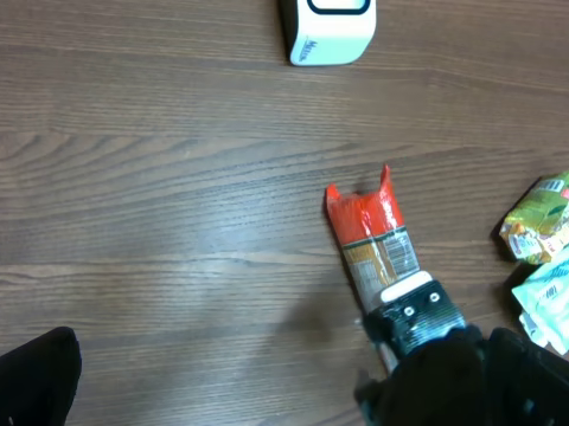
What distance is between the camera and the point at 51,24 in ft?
1.234

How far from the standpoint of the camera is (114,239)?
0.361 metres

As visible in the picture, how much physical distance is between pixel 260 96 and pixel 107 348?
298 millimetres

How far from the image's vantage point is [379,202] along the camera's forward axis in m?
0.381

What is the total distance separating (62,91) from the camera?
1.210ft

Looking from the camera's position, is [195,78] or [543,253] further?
[543,253]

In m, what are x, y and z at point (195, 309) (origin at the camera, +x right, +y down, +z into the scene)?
(-0.087, 0.094, 0.372)

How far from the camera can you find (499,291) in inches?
18.62

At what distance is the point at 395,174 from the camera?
1.503 ft

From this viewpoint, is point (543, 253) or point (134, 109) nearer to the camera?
point (134, 109)

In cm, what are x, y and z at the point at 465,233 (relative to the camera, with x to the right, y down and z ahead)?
(22.0, 2.5, 47.2)

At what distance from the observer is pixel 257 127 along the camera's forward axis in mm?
419

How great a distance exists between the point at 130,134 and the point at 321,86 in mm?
219

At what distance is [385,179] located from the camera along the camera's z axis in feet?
1.295

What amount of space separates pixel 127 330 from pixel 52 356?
296 millimetres

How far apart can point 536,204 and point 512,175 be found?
0.166 feet

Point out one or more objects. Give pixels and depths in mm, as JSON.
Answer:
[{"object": "packet", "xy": [370, 231], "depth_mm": 381}]

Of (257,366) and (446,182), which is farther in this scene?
(446,182)
